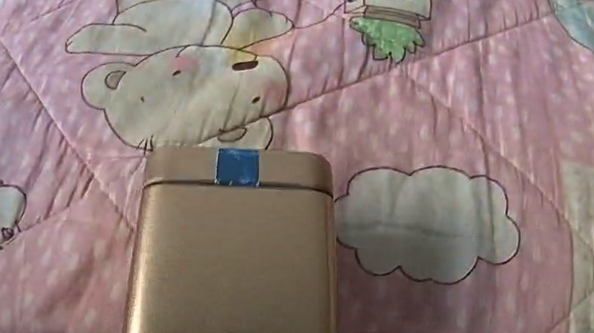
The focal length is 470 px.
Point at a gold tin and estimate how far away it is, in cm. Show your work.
Pixel: (232, 270)
Edges: (131, 260), (336, 266)
Size in the image = sqrt((336 - 131)**2 + (266 - 260)**2) = 205 px
Actual size ~ 4.6 cm
Distance = focal length * actual size / size in the image = 470 * 4.6 / 205 = 10.5 cm
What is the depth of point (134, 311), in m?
0.098
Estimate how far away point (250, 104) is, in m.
0.171
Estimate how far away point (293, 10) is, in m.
0.192
